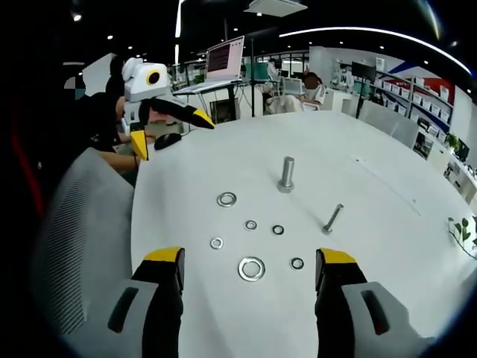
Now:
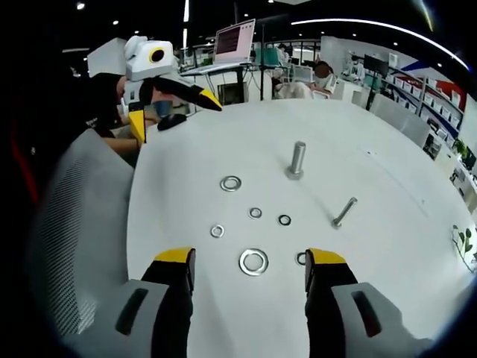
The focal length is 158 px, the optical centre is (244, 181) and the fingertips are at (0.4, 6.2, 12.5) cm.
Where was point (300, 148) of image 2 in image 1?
[289, 162]
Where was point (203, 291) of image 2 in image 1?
[199, 299]
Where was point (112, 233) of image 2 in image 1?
[116, 249]
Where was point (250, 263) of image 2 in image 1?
[248, 270]
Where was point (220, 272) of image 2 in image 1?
[220, 280]
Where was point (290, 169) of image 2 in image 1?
[281, 183]
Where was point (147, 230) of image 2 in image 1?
[149, 245]
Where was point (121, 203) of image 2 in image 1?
[122, 222]
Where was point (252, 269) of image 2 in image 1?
[250, 275]
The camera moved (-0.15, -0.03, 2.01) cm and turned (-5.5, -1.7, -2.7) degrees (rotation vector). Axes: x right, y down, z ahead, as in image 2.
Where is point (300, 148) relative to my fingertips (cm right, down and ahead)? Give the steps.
Same point in image 1: (289, 162)
Lens distortion: small
Without the rotation = (289, 162) rotated by (5.5, 1.7, 2.7) degrees = (296, 148)
Parallax in x = 296 - 300 = -4 px, too small to triangulate
Depth by eye: about 22.8 cm
Right of the camera: about 8.6 cm
Down from the camera: about -5.2 cm
From the fingertips = (right, down, depth) - fingertips = (8.6, -5.2, 22.8) - (0.4, 6.2, 12.5) = (8.2, -11.4, 10.3) cm
Is that point where the fingertips would close? no
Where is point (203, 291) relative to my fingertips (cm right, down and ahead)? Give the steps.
Same point in image 1: (199, 299)
Lens distortion: too large to triangulate
Depth by eye: about 14.4 cm
Right of the camera: about -4.6 cm
Down from the camera: about 12.4 cm
From the fingertips = (right, down, depth) - fingertips = (-4.6, 12.4, 14.4) - (0.4, 6.2, 12.5) = (-5.0, 6.2, 1.9) cm
Is that point where the fingertips would close? no
